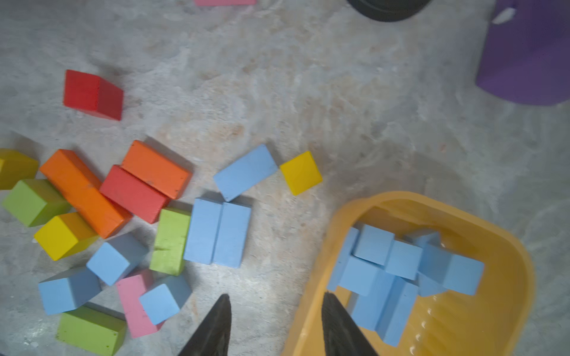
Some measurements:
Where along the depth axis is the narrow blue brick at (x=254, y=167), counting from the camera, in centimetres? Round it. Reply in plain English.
The z-distance from the camera to the narrow blue brick at (x=254, y=167) is 20 cm.
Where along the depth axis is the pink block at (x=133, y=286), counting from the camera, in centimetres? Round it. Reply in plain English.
The z-distance from the camera to the pink block at (x=133, y=286) is 20 cm.
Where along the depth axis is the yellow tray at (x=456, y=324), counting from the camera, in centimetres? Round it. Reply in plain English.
The z-distance from the camera to the yellow tray at (x=456, y=324) is 20 cm.
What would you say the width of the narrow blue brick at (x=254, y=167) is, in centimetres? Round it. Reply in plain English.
Width-wise, the narrow blue brick at (x=254, y=167) comes in at 3 cm.
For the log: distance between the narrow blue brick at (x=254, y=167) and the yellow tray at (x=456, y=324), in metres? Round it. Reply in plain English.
Measured in 3D, the distance from the narrow blue brick at (x=254, y=167) to the yellow tray at (x=456, y=324) is 0.25 m.
